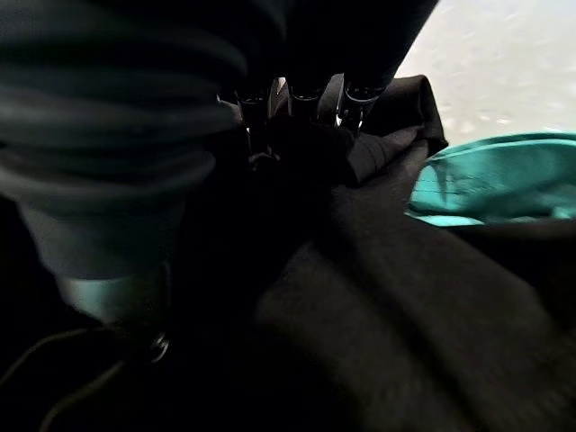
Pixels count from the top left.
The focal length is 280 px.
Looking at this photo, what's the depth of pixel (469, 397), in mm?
Around 83 millimeters.

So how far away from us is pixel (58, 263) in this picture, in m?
Depth: 0.067 meters.

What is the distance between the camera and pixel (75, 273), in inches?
It's 2.7 inches away.

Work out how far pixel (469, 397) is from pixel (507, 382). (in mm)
Straight line: 13 millimeters.

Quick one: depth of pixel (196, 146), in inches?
That's 2.5 inches.

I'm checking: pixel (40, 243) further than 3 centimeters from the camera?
Yes.

